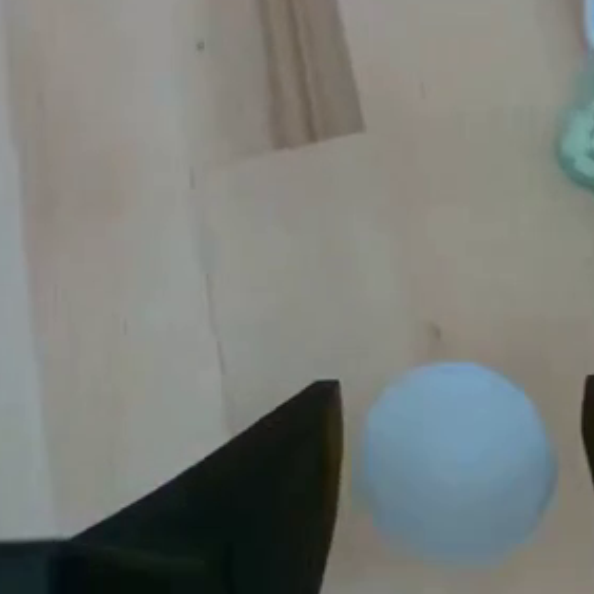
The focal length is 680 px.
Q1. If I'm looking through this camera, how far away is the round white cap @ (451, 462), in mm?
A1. 89 mm

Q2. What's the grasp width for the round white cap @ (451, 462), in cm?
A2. 2.6 cm

